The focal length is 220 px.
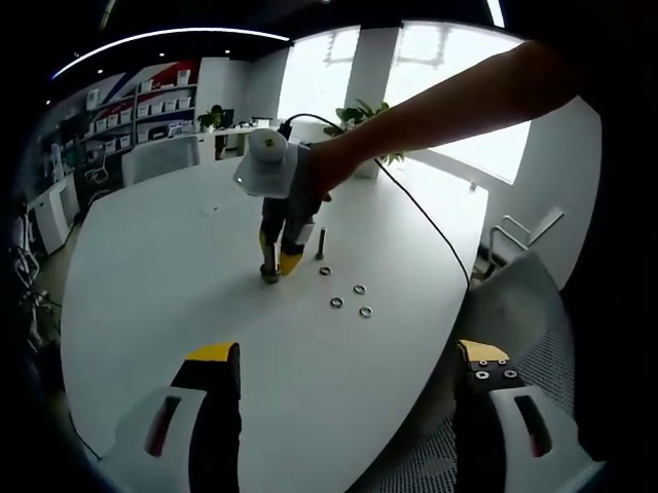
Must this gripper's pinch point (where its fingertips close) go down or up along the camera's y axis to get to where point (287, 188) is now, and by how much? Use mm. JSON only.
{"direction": "up", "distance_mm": 129}

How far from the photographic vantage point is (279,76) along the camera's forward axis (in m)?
3.43

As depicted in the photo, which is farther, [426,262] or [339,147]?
[426,262]

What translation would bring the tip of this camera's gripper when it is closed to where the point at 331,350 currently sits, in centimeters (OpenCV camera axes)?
(-1.5, 6.4, 13.3)

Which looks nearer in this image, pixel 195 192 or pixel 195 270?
pixel 195 270

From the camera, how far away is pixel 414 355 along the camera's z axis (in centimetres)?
25.5

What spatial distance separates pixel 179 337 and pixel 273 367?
13.6 cm

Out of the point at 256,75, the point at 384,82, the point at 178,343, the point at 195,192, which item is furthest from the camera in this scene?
the point at 256,75

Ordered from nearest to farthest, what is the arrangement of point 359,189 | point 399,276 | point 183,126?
point 399,276
point 359,189
point 183,126

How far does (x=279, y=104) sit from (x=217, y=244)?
4.72 metres

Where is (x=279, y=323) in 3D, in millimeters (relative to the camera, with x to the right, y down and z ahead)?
(-82, 95, 270)

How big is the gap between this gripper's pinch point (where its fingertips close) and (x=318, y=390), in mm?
131

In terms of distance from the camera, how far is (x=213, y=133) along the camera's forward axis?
7.505 ft

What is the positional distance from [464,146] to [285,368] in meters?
2.81

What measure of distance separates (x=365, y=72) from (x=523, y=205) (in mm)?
2848

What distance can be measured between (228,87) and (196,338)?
6001 millimetres

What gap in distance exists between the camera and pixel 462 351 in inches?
3.44

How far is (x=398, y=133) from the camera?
0.21 metres

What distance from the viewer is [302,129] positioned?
3618 millimetres

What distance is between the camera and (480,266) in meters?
1.56

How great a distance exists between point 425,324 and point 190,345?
0.33m

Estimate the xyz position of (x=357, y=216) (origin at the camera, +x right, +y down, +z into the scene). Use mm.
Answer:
(44, -95, 579)

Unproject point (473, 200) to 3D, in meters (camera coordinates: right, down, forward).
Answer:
(0.758, -0.292, 1.058)

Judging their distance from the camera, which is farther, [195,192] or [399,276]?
[195,192]

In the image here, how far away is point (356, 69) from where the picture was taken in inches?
98.10

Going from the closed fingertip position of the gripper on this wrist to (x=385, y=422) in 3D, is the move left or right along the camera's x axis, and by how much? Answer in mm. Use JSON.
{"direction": "right", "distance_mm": 44}

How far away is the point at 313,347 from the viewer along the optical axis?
0.25 m
